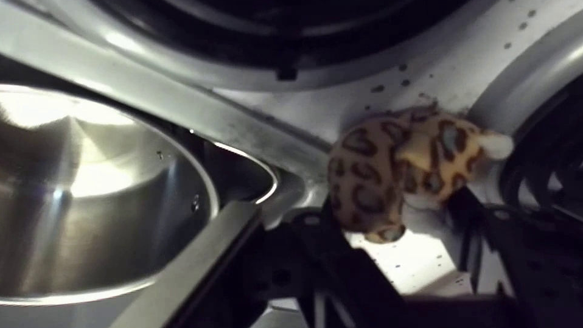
The distance between the lens and the spot at (296, 146) is 0.158 m.
From where the picture was taken, the spot at (53, 293) is about 0.210 m away.
Between the spot at (449, 55) and the spot at (215, 149), the distance is 0.087 m.
The picture puts the spot at (449, 55) at a depth of 0.138 m.
From the lens, the spot at (506, 186) is about 0.165 m away.
The camera sees the spot at (261, 58) at a depth of 0.118 m.
